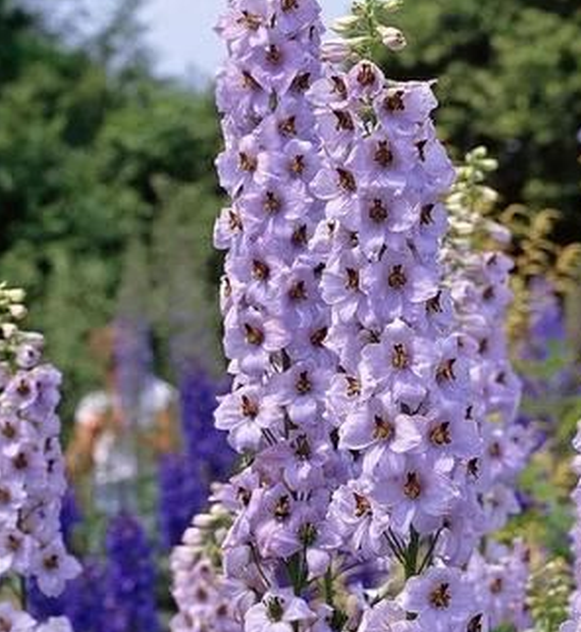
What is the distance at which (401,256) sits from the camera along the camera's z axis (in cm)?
292

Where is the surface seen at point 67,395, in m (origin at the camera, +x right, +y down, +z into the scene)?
(-2.07, 0.74, 16.90)

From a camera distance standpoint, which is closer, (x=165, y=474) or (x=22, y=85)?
(x=165, y=474)

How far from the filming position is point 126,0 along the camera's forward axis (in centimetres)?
4187

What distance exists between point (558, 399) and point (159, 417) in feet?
26.5

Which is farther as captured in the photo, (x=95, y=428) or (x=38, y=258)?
(x=38, y=258)

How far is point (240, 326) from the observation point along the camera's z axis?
10.9 ft

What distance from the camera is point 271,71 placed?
11.1ft

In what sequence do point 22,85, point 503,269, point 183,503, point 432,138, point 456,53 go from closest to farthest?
point 432,138 → point 503,269 → point 183,503 → point 456,53 → point 22,85

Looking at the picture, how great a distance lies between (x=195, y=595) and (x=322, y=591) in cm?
94

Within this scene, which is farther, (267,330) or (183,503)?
(183,503)

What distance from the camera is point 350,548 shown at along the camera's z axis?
10.1ft

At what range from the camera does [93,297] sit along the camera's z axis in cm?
2421

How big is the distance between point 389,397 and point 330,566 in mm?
723

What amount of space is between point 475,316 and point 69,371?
13.4 m

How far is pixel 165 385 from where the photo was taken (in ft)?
55.1

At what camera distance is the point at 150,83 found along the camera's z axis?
129 ft

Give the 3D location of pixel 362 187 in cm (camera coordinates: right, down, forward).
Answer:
(12, -21, 292)

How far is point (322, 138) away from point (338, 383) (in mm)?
407

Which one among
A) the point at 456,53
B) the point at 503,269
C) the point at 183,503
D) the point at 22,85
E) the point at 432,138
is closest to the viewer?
the point at 432,138

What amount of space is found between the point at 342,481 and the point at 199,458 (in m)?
4.98

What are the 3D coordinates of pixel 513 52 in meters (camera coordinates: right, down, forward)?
(2.80, -3.31, 22.80)

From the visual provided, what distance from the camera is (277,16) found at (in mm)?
3372
